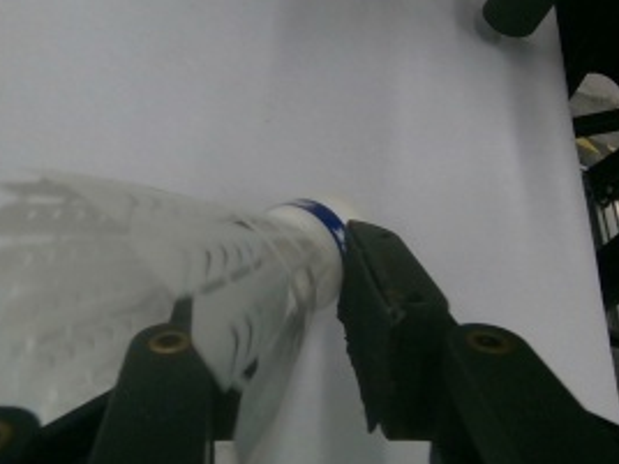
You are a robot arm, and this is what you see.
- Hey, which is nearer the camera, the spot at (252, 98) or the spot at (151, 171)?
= spot at (151, 171)
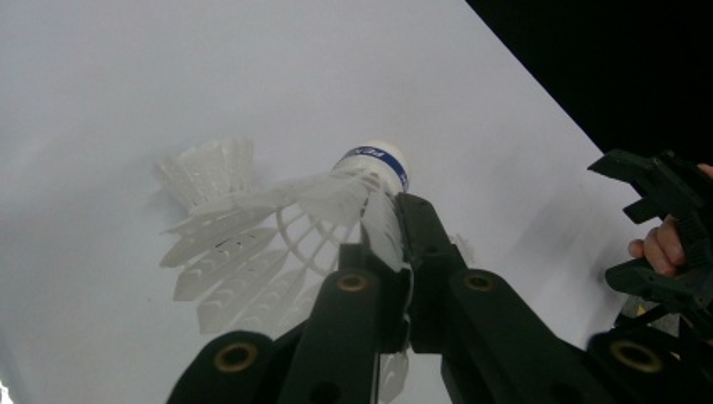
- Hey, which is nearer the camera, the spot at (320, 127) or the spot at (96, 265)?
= spot at (96, 265)
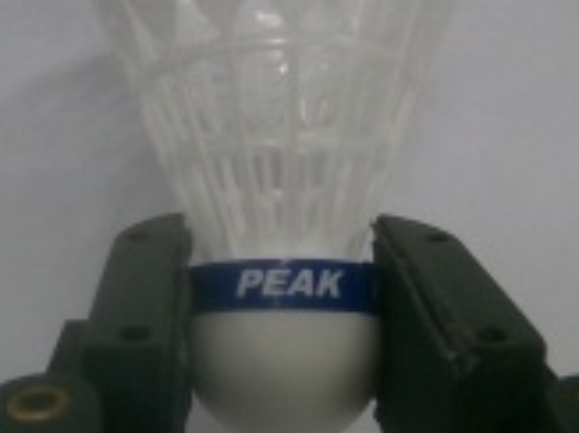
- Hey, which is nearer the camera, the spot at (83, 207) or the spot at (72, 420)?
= spot at (72, 420)
